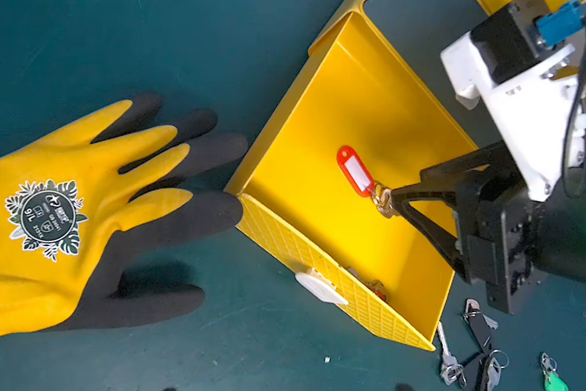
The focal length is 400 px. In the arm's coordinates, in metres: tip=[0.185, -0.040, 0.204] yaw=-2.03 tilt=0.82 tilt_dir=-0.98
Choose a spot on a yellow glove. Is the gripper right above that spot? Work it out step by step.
Yellow glove: pixel (46, 211)
Going straight down, the gripper lands at: (154, 305)
Gap right in the picture ≈ -0.063 m
Gap up in the picture ≈ 0.050 m
Picture right, in the arm's axes = (cos(yaw), sin(yaw)) = (cos(-2.03), sin(-2.03)) = (-0.443, -0.896)
Picture up, in the arm's axes = (-sin(yaw), cos(yaw)) = (0.896, -0.443)
Move = gap right · picture right + gap up · picture up = -0.063 · (-0.443, -0.896) + 0.050 · (0.896, -0.443) = (0.073, 0.034) m
New position = tip + move = (0.185, -0.040) + (0.073, 0.034) = (0.258, -0.006) m
Length of the move = √(0.073² + 0.034²) = 0.081 m
Lined up (within 0.02 m)? 0.081 ≥ 0.02, so no
